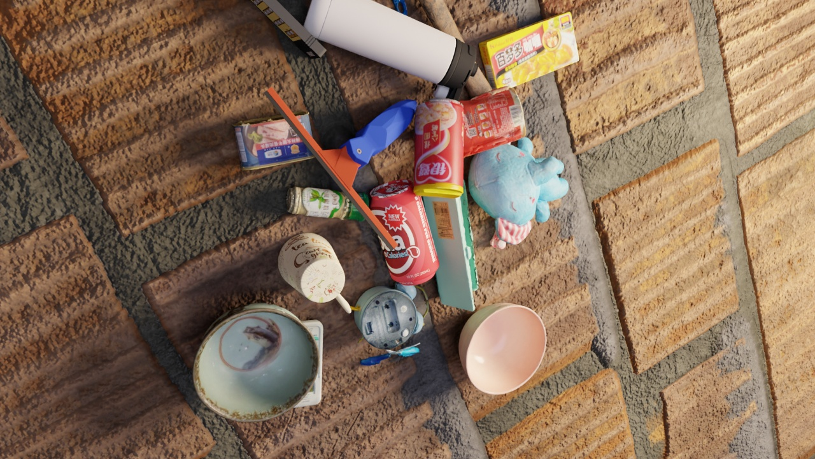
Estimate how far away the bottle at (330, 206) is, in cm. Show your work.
Endpoints: (287, 209), (363, 217)
Real size ≈ 10.6 cm
Size in the image = √((363 - 287)² + (217 - 209)²) = 76 px
Focal length ≈ 580 px
Depth = focal length · real size / size in the image = 580 · 10.6 / 76 = 80.9 cm
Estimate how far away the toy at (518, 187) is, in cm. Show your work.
Endpoints: (482, 151), (520, 242)
Real size ≈ 14.8 cm
Size in the image = √((520 - 482)² + (242 - 151)²) = 99 px
Depth = focal length · real size / size in the image = 580 · 14.8 / 99 = 86.7 cm
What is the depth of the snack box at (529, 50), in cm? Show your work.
Endpoints: (484, 69), (575, 37)
Real size ≈ 14.4 cm
Size in the image = √((575 - 484)² + (69 - 37)²) = 96 px
Depth = focal length · real size / size in the image = 580 · 14.4 / 96 = 87.0 cm
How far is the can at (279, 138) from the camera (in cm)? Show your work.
Endpoints: (237, 145), (311, 132)
Real size ≈ 9.6 cm
Size in the image = √((311 - 237)² + (145 - 132)²) = 75 px
Depth = focal length · real size / size in the image = 580 · 9.6 / 75 = 74.2 cm
